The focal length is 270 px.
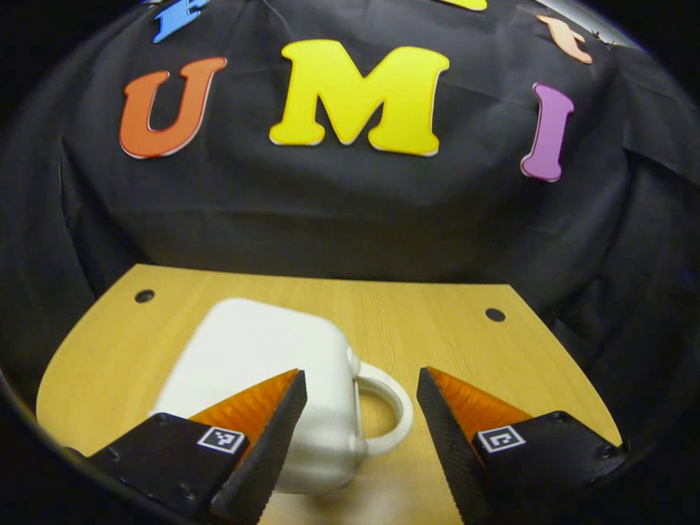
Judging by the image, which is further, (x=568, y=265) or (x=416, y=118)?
(x=568, y=265)

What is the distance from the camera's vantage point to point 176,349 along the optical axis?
0.37m

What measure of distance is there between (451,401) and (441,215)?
0.50m

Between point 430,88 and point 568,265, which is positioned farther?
point 568,265

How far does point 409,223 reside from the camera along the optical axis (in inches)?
21.46

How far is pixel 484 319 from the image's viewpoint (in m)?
0.52

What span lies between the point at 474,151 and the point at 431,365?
1.628 ft

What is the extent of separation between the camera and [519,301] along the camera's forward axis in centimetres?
58.6

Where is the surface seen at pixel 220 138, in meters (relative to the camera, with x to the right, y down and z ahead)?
(-0.276, -0.292, 0.434)

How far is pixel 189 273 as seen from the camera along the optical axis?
1.902 feet

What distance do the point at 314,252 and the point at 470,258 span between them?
0.38 meters

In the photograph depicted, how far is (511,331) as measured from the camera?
0.48 m

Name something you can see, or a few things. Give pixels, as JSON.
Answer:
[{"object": "small white suitcase", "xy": [255, 359]}]

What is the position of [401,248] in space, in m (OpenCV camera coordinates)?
(0.117, -0.036, 0.580)

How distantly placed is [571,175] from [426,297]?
1.849 ft

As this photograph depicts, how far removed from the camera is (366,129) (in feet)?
1.46

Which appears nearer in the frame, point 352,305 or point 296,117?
point 296,117

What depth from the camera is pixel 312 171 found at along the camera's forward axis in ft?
1.58
